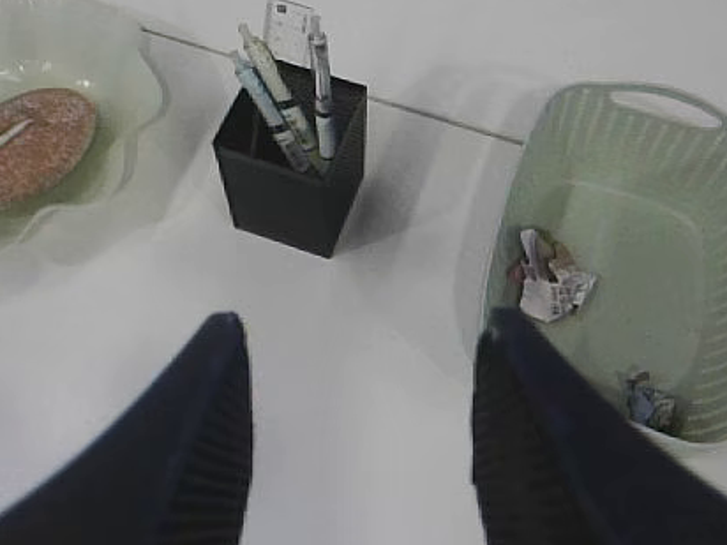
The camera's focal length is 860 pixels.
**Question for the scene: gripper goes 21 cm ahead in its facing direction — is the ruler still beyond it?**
Yep.

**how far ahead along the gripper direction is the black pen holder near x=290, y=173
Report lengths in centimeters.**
~35 cm.

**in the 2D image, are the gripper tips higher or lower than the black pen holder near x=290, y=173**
Lower.

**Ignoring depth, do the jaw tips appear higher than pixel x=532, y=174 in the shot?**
Nope.

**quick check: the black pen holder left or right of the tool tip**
Left.

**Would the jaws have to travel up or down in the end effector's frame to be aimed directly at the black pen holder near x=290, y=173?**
Down.

